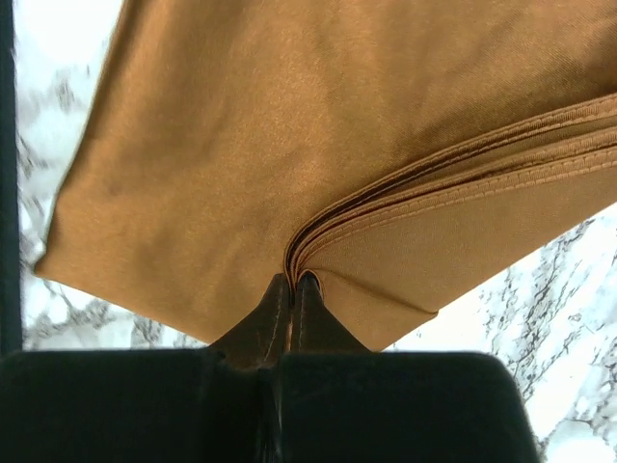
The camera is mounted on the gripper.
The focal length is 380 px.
Input: nearer the camera? the point at 216,191 or the point at 170,39
Output: point at 170,39
Input: Quick one: depth of the point at 61,216? (in inches)
Output: 6
Input: Quick one: depth of the point at 216,208? (in inches)
Output: 6
Input: i need the depth for the point at 392,79
(in inches)
Output: 6
Input: How far is the point at 216,208 to the point at 429,31? (in inches)
Output: 4
